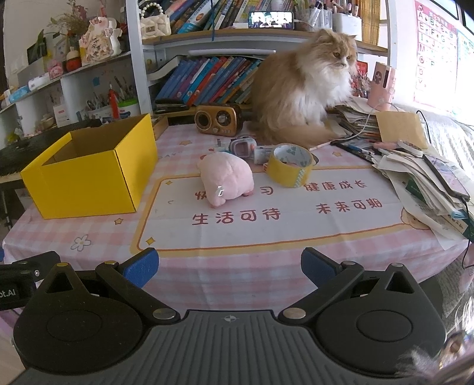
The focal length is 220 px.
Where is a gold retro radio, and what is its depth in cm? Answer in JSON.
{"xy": [218, 120], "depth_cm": 59.0}
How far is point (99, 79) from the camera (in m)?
0.874
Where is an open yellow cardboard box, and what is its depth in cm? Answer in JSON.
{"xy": [89, 177], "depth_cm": 30.3}
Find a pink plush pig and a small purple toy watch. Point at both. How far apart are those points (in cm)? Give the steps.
Pink plush pig: pixel (226, 180), depth ~ 31.9 cm
Small purple toy watch: pixel (243, 146), depth ~ 46.1 cm
Offset across the image ~ 8.9 cm
Depth offset = 46.1 - 31.9 = 14.2 cm
Straight-line distance = sqrt(offset across the image**2 + depth offset**2) = sqrt(8.9**2 + 14.2**2) = 16.8 cm
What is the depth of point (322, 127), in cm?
57.8
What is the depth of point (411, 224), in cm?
28.3
